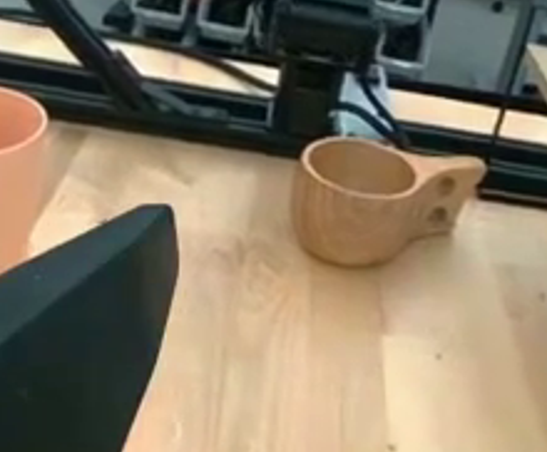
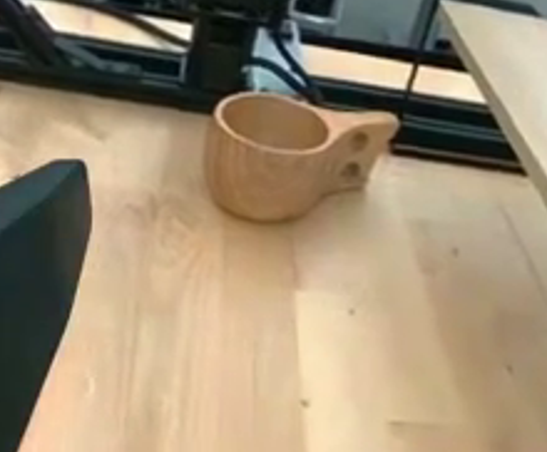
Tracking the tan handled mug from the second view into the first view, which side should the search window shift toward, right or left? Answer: right
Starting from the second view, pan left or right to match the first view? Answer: left
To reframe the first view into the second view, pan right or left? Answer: right
